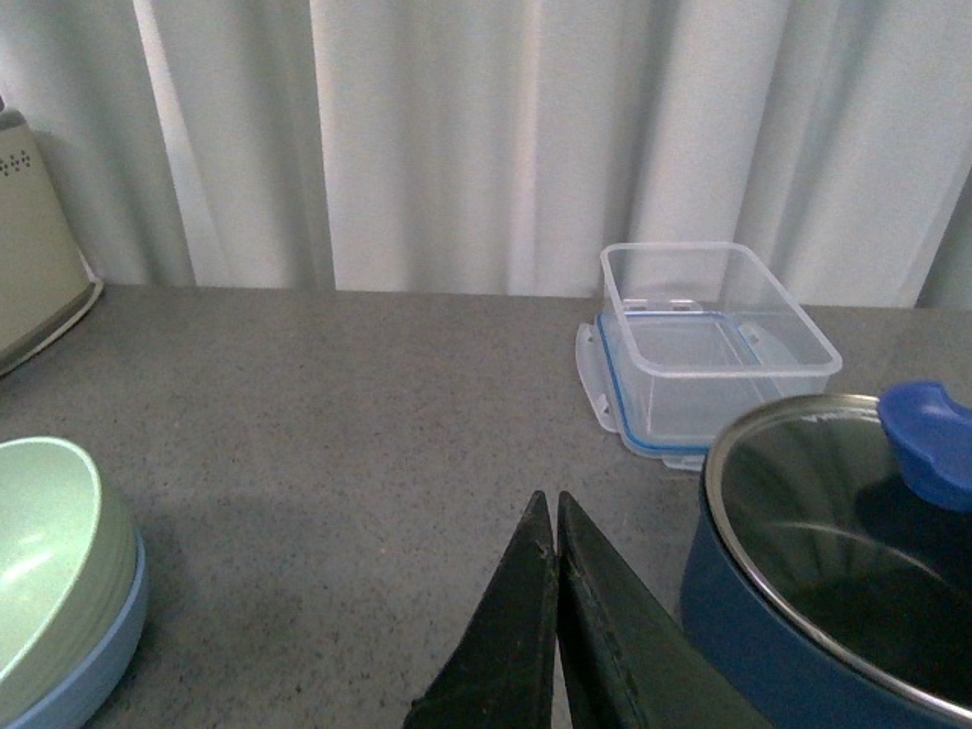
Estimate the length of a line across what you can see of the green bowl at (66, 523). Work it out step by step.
Physical size ≈ 9.4 cm
Edge pixels: (68, 442), (68, 673)
Size in the image = 673 - 442 = 231 px
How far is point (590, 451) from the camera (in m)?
0.417
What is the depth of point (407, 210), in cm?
59.4
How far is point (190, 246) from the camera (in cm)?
61.7
